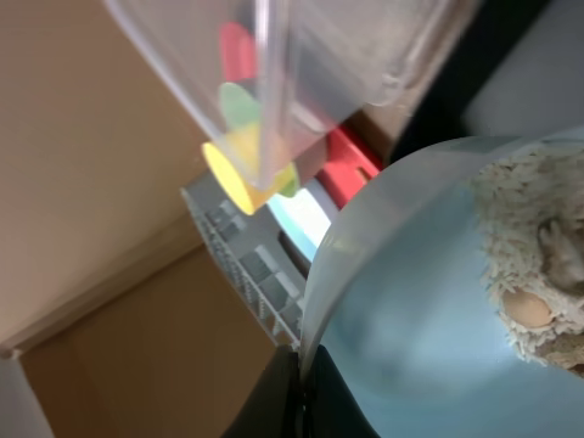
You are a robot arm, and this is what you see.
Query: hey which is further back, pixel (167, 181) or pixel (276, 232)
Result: Pixel (167, 181).
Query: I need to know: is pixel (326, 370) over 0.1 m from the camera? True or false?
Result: False.
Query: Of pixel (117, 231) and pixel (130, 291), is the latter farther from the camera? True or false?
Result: True.
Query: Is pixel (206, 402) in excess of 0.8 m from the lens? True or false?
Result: True.
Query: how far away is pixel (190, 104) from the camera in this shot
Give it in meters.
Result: 0.244 m.
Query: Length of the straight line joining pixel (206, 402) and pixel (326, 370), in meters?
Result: 1.213 m.
